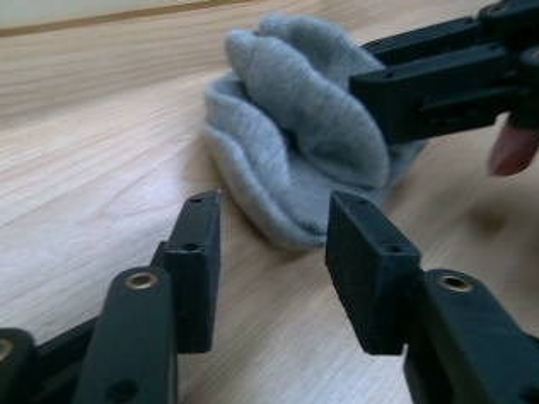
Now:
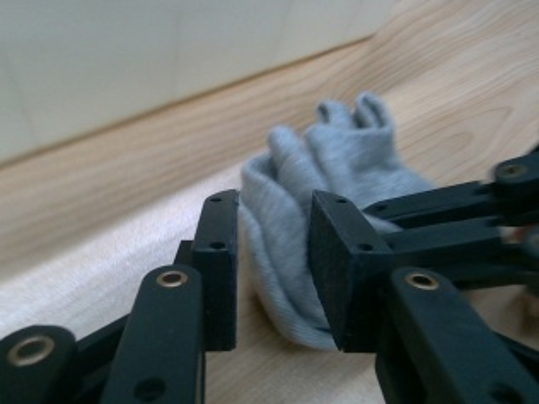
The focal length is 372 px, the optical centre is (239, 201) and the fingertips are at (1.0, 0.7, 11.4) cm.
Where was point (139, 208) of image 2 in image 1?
[105, 95]
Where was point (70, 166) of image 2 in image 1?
[33, 51]
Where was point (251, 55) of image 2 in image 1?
out of view
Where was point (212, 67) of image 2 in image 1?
out of view
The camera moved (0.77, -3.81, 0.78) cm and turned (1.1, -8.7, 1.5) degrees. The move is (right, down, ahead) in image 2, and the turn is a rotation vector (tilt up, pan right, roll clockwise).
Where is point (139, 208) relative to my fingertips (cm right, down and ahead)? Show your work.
Match in image 1: (105, 95)
Lens distortion: small
With the camera's turn undone = (105, 95) rotated by (-1.1, 8.7, -1.5) degrees = (164, 110)
Shift in y = 110 − 208 = -98 px
Pixels from centre = 110 − 201 = -91 px
Depth = (focal length × move down − pixels from centre × move ahead) / shift = (372 × (-3.81) − (-91) × 0.78) / (-98) = (-1417.32 − (-70.98)) / (-98) = -1346.34 / (-98) = 13.7 cm
Right of the camera = (x − centre x) × depth / focal length = (139 − 239) × 13.7 / 372 = -3.7 cm
Down from the camera = (y − centre y) × depth / focal length = (208 − 201) × 13.7 / 372 = 0.3 cm
From the fingertips = (right, down, depth) − fingertips = (-3.7, 0.3, 13.7) − (1.0, 0.7, 11.4) = (-4.7, -0.4, 2.3) cm
Between the fingers? no
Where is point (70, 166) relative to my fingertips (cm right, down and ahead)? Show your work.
Match in image 1: (33, 51)
Lens distortion: small
With the camera's turn undone = (33, 51) rotated by (-1.1, 8.7, -1.5) degrees = (99, 73)
Shift in y = 73 − 166 = -93 px
Pixels from centre = 73 − 201 = -128 px
Depth = (focal length × move down − pixels from centre × move ahead) / shift = (372 × (-3.81) − (-128) × 0.78) / (-93) = (-1417.32 − (-99.84)) / (-93) = -1317.48 / (-93) = 14.2 cm
Right of the camera = (x − centre x) × depth / focal length = (70 − 239) × 14.2 / 372 = -6.5 cm
Down from the camera = (y − centre y) × depth / focal length = (166 − 201) × 14.2 / 372 = -1.3 cm
From the fingertips = (right, down, depth) − fingertips = (-6.5, -1.3, 14.2) − (1.0, 0.7, 11.4) = (-7.5, -2.0, 2.8) cm
Between the fingers? no
